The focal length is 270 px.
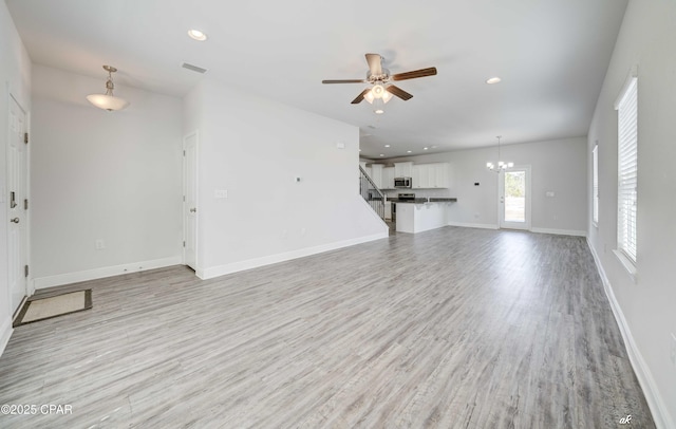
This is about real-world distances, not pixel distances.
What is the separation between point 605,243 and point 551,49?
2.66 m

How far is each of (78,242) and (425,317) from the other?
473 centimetres

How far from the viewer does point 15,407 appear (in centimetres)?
159

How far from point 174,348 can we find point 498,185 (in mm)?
9863

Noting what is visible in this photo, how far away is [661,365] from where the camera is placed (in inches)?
59.4

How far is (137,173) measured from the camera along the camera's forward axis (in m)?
4.32

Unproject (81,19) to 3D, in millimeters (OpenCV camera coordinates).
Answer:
(-2472, -1881, 2633)

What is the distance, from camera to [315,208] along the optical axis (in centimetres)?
570

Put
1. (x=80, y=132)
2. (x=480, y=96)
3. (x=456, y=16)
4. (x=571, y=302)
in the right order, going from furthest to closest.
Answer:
(x=480, y=96)
(x=80, y=132)
(x=571, y=302)
(x=456, y=16)

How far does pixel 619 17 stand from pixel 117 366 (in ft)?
16.9

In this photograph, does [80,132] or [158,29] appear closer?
[158,29]

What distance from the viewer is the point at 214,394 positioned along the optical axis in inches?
66.3

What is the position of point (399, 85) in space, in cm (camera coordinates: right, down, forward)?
(93, -195, 412)

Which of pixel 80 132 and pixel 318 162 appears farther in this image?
pixel 318 162

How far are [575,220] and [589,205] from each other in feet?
4.86

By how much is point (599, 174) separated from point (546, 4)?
10.8ft

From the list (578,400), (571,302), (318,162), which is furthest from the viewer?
(318,162)

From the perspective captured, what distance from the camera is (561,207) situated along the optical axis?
8125mm

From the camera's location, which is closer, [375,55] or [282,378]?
[282,378]

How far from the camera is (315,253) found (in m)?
5.66

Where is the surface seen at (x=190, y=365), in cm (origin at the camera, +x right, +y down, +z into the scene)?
(-107, 110, 199)

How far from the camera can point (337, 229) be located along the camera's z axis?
623 centimetres

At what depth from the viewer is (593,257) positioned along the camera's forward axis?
5188mm
